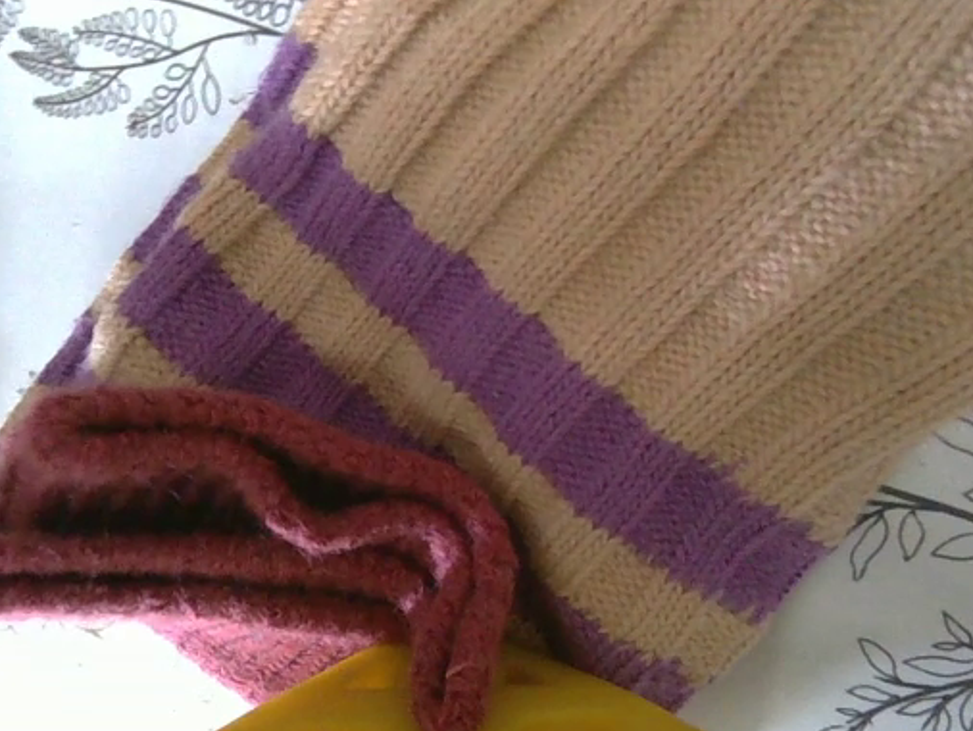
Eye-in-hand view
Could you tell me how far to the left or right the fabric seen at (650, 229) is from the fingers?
Just about 1.9 cm right.

